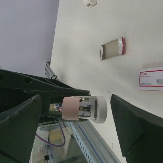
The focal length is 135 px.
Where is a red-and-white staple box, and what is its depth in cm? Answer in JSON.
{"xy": [160, 78], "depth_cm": 21.0}
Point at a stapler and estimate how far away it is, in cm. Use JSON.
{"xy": [84, 108], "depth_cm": 14.0}
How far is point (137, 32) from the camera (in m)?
0.26
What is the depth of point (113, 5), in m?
0.32
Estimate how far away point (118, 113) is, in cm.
12.0
